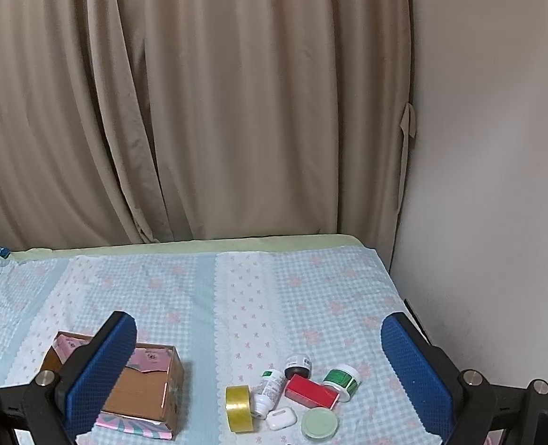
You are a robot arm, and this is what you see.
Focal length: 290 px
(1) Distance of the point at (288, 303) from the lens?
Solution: 0.734 meters.
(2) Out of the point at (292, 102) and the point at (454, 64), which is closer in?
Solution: The point at (454, 64).
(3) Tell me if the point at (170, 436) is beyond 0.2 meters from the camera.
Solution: Yes.
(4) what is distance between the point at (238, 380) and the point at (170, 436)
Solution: 0.189 meters.
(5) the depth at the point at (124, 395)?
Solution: 0.472 meters.
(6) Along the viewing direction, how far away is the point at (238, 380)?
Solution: 0.538 meters.
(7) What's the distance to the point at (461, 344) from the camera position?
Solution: 0.632 meters.
